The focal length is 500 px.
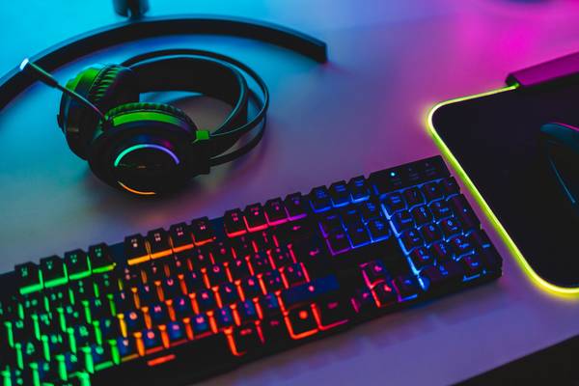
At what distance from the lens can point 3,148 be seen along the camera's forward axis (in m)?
0.63

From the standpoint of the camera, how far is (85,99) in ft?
1.71

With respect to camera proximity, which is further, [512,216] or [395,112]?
[395,112]

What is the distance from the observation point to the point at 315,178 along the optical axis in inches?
24.0

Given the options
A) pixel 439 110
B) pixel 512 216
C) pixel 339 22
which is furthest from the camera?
pixel 339 22

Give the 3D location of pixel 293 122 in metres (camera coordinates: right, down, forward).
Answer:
(0.01, -0.09, 0.67)

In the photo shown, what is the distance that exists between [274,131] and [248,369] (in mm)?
313

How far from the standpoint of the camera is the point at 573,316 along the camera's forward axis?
0.50 m

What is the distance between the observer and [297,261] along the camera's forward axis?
1.65 feet

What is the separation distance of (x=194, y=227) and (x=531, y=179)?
15.5 inches

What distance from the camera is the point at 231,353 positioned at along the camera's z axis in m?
0.46

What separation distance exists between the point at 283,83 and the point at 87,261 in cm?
37

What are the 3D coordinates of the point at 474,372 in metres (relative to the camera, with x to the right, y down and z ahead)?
(0.17, 0.16, 0.46)

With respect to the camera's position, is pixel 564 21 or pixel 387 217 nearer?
pixel 387 217

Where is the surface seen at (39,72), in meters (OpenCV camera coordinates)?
(-0.24, -0.11, 0.48)

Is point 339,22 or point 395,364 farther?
point 339,22

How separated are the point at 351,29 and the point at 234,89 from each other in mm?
244

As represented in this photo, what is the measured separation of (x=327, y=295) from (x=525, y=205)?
0.86ft

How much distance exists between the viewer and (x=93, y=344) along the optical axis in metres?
0.44

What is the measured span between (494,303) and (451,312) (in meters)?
0.05

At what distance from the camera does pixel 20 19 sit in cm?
80

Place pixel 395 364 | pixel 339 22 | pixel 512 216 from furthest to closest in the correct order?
pixel 339 22 > pixel 512 216 > pixel 395 364

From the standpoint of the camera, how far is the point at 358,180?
0.56 meters
